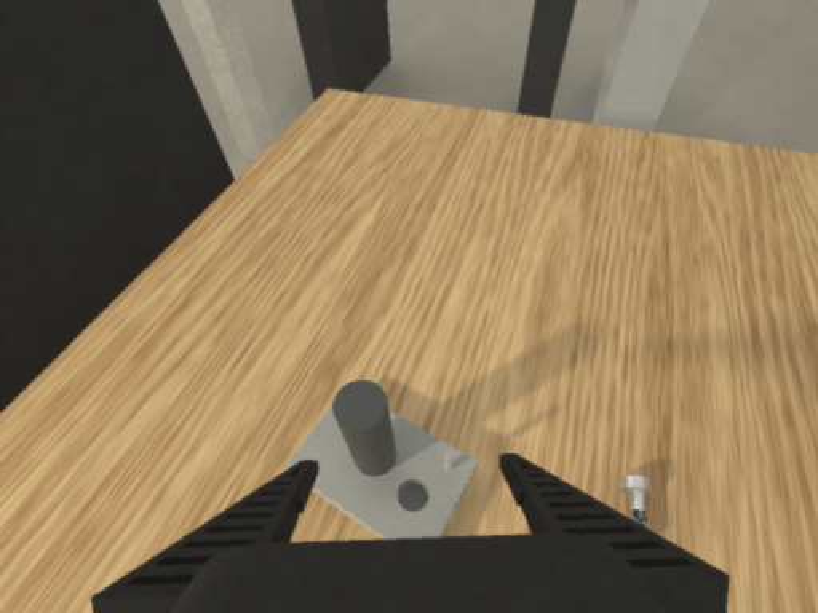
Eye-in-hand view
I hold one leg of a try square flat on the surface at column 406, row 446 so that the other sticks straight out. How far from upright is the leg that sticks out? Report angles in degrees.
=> 0°
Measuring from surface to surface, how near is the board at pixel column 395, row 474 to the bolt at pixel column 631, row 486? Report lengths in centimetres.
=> 8.0 centimeters
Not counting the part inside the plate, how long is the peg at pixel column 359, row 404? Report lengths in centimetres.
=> 6.7 centimeters
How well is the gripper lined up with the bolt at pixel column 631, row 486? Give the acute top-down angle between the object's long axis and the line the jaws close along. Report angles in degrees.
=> 78°
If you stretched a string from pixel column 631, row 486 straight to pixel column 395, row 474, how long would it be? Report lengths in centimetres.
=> 13.0 centimeters
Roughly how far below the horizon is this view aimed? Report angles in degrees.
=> 52°
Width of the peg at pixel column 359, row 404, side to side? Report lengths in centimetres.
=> 2.5 centimeters
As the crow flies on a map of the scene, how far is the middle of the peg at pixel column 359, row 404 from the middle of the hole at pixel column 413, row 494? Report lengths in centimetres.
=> 3.1 centimeters
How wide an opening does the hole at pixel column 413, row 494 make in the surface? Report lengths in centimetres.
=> 1.7 centimeters
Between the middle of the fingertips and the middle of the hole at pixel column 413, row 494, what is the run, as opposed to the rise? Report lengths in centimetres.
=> 1.1 centimeters
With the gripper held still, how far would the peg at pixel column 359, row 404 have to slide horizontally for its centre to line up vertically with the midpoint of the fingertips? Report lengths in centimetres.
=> 4.1 centimeters
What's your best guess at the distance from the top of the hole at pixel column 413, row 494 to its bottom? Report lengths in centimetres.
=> 1.1 centimeters
